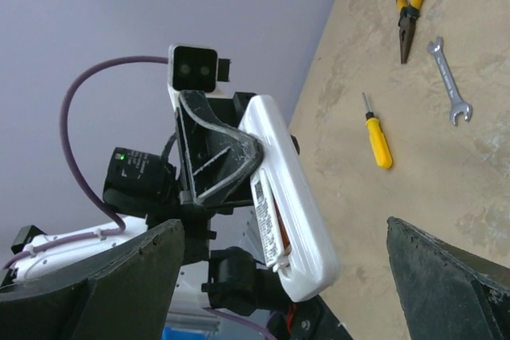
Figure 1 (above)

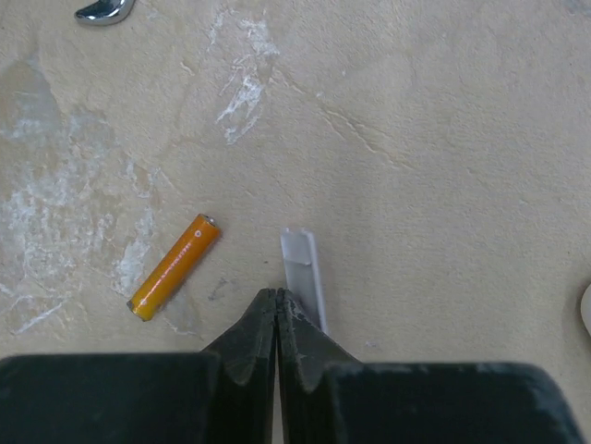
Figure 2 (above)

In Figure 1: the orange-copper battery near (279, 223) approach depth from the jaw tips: 0.031 metres
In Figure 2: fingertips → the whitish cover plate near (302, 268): 0.015 metres
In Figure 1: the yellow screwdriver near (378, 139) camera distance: 0.464 metres
